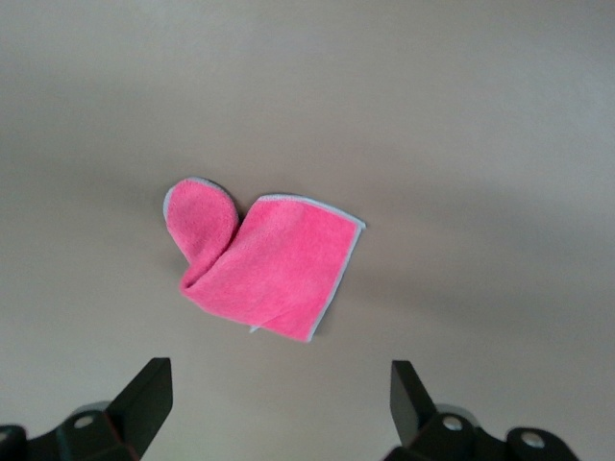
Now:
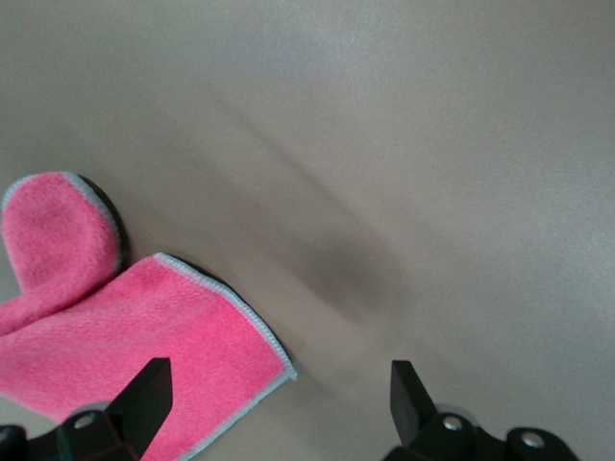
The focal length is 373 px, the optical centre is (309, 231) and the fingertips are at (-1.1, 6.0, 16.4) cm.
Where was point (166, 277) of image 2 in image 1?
[272, 206]
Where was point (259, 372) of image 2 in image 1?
[344, 237]
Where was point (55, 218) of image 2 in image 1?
[195, 205]
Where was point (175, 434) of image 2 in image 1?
[312, 299]
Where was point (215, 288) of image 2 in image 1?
[300, 200]
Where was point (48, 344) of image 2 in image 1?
[228, 271]
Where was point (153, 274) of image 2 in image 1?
[263, 208]
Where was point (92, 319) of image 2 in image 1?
[243, 249]
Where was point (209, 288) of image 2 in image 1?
[297, 201]
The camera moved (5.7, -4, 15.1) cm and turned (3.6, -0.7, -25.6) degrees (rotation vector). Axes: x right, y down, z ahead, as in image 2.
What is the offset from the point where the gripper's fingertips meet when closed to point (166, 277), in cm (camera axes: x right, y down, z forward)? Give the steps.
In image 1: (272, 206)
Lens distortion: small
Without the rotation = (272, 206) rotated by (-3.6, 0.7, 25.6) degrees = (286, 216)
Shift in x = 286 − 166 = 120 px
Pixels from centre = 286 − 309 = -23 px
Depth = (focal length × move right − pixels from centre × move ahead) ÷ shift = (373 × 5.7 − (-23) × 15.1) ÷ 120 = (2126.1 − (-347.3)) ÷ 120 = 2473.4 ÷ 120 = 20.6 cm
Right of the camera = (x − centre x) × depth ÷ focal length = (166 − 309) × 20.6 ÷ 373 = -7.9 cm
Down from the camera = (y − centre y) × depth ÷ focal length = (277 − 231) × 20.6 ÷ 373 = 2.5 cm
From the fingertips = (right, down, depth) − fingertips = (-7.9, 2.5, 20.6) − (-1.1, 6.0, 16.4) = (-6.8, -3.5, 4.2) cm
Is that point where the fingertips would close? no
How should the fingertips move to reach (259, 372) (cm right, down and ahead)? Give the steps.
In image 1: (344, 237)
Lens distortion: small
Without the rotation = (344, 237) rotated by (-3.6, 0.7, 25.6) degrees = (337, 275)
Shift in y = 275 − 372 = -97 px
Pixels from centre = 275 − 231 = 44 px
Depth = (focal length × move down − pixels from centre × move ahead) ÷ shift = (373 × (-4) − 44 × 15.1) ÷ (-97) = (-1492 − 664.4) ÷ (-97) = -2156.4 ÷ (-97) = 22.2 cm
Right of the camera = (x − centre x) × depth ÷ focal length = (259 − 309) × 22.2 ÷ 373 = -3.0 cm
Down from the camera = (y − centre y) × depth ÷ focal length = (372 − 231) × 22.2 ÷ 373 = 8.4 cm
From the fingertips = (right, down, depth) − fingertips = (-3.0, 8.4, 22.2) − (-1.1, 6.0, 16.4) = (-1.9, 2.4, 5.8) cm
Is that point where the fingertips would close? no
